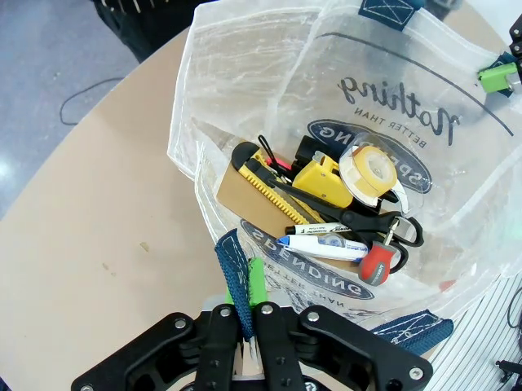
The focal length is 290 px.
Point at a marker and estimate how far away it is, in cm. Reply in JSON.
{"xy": [330, 246], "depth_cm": 22.2}
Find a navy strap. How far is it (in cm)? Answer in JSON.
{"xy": [394, 14], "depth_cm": 12.2}
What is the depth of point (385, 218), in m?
0.236
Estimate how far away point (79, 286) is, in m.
0.318
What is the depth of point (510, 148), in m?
0.155
